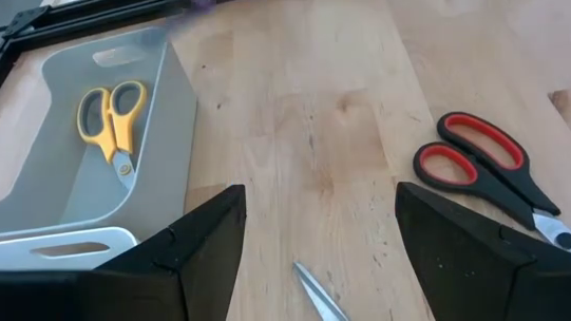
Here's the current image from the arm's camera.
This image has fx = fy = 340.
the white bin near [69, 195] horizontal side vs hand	left
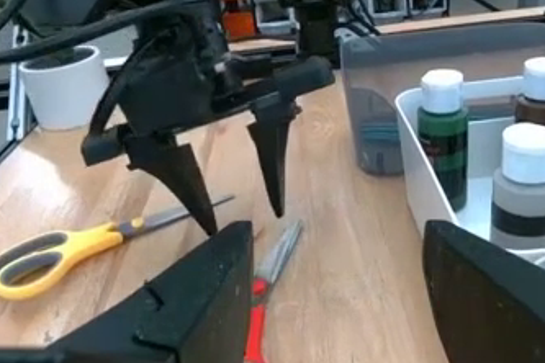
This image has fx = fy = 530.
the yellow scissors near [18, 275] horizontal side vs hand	left
